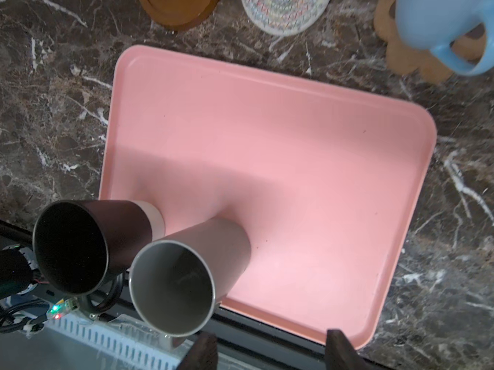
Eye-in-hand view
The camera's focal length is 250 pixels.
<question>Which direction, right or left, would a robot push the brown paw coaster @ (178, 7) to get it to the light blue cup?</question>
<answer>right</answer>
<question>would the gripper's fingertips end up beyond the light blue cup after going 0.09m forward?</question>
<answer>nope</answer>
<question>The light blue cup is the target. Does the brown paw coaster @ (178, 7) need to go farther from the camera or closer to it to reach it? Answer with one word.</question>
<answer>closer</answer>
